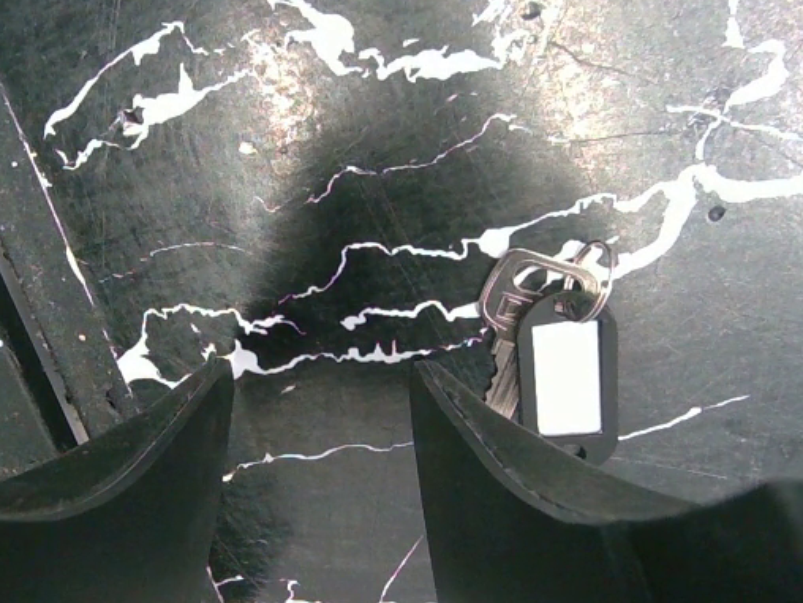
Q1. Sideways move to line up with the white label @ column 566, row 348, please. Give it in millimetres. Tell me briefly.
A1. Close to 56 mm to the right.

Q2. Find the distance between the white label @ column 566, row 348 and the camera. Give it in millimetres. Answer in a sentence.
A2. The depth is 140 mm.

